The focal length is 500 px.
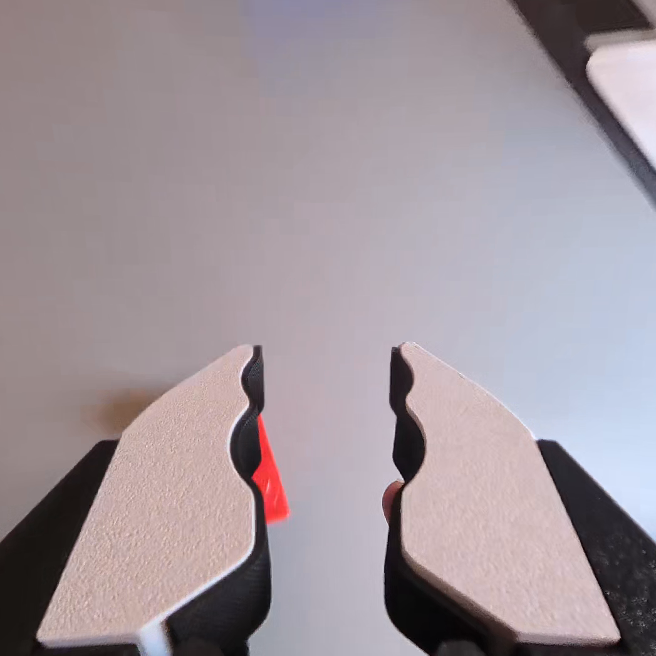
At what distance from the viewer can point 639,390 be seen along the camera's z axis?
0.288m

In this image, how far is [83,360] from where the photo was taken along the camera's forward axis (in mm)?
236

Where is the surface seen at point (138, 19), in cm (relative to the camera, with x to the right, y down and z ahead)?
(-12.2, -19.2, 35.1)

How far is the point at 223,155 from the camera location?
0.312m

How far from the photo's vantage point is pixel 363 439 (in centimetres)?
24.3

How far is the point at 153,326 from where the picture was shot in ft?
0.825

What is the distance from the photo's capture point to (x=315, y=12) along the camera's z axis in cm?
38.9

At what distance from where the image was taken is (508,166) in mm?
354

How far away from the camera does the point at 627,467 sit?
263 mm

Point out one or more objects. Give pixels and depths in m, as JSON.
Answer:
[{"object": "red block", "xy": [270, 482], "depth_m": 0.209}, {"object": "grey table", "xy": [118, 146], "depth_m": 0.300}]
